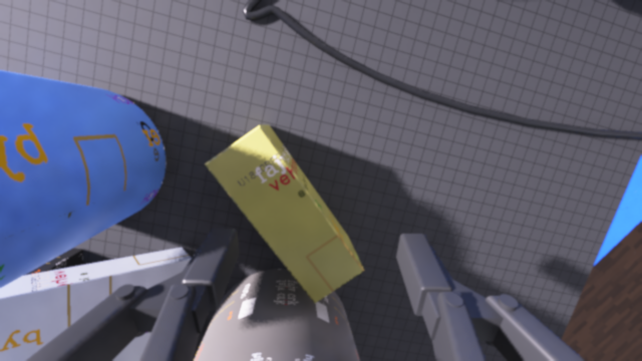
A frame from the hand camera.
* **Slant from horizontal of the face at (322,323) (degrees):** 89
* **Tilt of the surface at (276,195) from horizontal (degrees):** 0
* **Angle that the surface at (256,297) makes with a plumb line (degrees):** 1
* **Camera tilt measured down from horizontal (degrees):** 78
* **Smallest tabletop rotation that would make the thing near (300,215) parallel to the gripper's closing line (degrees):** 54
